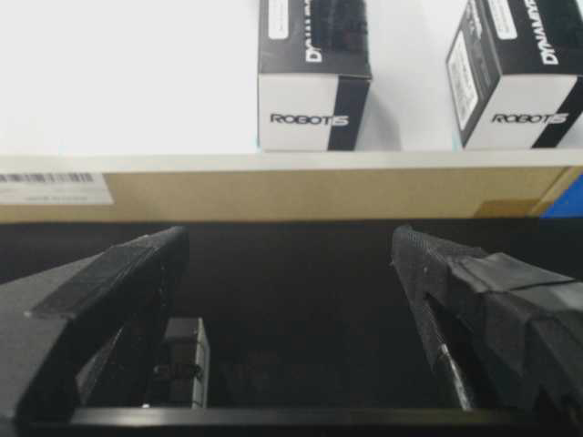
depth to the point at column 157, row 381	29.0 centimeters
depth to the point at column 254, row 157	29.6 centimeters
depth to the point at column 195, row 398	29.2 centimeters
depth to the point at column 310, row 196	37.4 centimeters
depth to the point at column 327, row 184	36.2 centimeters
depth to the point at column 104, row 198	36.7 centimeters
